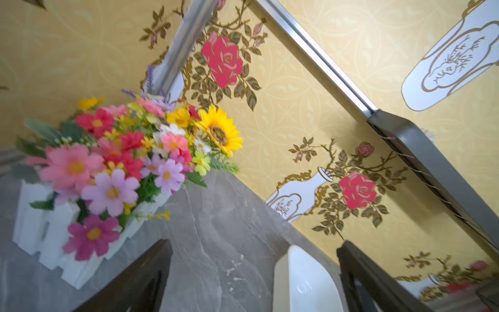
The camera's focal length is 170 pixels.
How far is the flower planter located at [45, 230] from my fingertips? Answer in a sentence.
=> The flower planter located at [45, 230] is 236 millimetres away.
